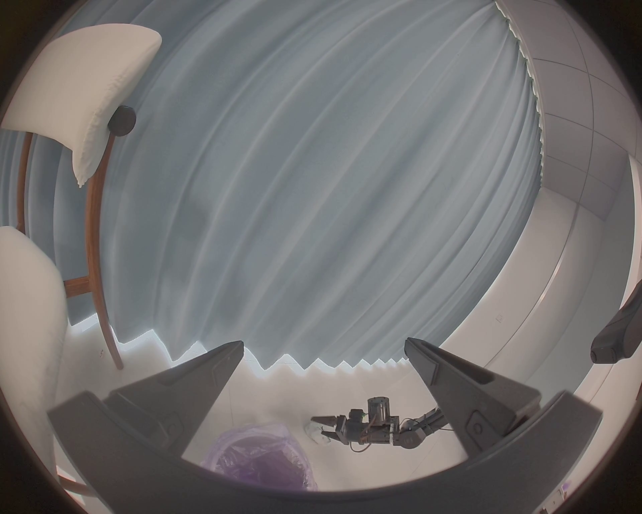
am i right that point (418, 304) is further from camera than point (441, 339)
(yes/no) no
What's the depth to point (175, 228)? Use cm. 34.6 cm
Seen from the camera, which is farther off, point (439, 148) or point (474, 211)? point (474, 211)
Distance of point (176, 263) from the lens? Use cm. 35.6 cm
